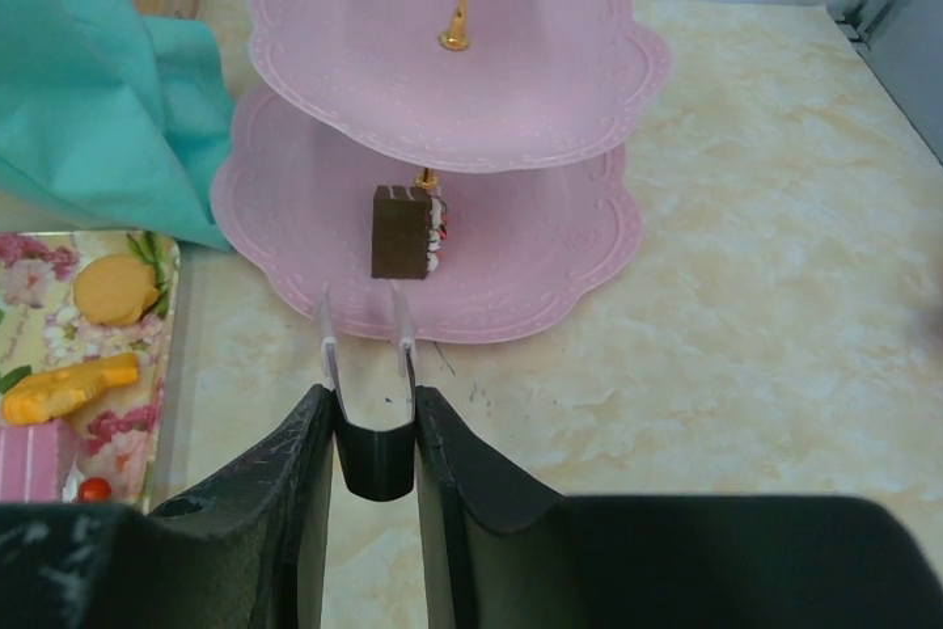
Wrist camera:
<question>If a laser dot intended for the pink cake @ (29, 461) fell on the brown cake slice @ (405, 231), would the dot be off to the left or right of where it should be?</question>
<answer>right</answer>
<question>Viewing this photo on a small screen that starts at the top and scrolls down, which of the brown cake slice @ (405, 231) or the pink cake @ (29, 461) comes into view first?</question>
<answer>the brown cake slice</answer>
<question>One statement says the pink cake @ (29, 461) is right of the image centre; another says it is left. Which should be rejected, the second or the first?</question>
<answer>the first</answer>
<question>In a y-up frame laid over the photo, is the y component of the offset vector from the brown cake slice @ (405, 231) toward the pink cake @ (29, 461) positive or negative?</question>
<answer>negative</answer>
